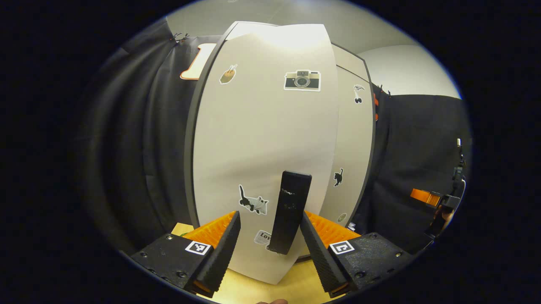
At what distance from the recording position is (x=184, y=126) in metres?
0.577

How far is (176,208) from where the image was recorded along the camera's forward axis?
617 millimetres

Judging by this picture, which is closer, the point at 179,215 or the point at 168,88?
the point at 168,88

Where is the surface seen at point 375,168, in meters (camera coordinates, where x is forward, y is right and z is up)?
(0.644, 0.644, -0.111)

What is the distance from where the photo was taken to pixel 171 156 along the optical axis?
0.578 meters

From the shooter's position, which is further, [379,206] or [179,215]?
[179,215]

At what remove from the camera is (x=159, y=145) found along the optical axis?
537 millimetres

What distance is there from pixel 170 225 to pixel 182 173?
0.430m

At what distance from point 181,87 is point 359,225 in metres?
1.348

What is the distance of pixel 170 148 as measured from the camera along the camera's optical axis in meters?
0.568

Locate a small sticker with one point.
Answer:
[263, 237]

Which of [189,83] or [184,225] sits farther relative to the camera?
[184,225]

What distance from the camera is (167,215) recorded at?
55.6 centimetres

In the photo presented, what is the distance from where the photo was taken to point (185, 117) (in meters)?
0.568

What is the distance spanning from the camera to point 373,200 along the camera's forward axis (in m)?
0.576

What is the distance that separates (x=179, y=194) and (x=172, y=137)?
374 mm

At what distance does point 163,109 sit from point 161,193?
1.723 ft

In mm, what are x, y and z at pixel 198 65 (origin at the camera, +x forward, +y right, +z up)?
(505, -382, 527)
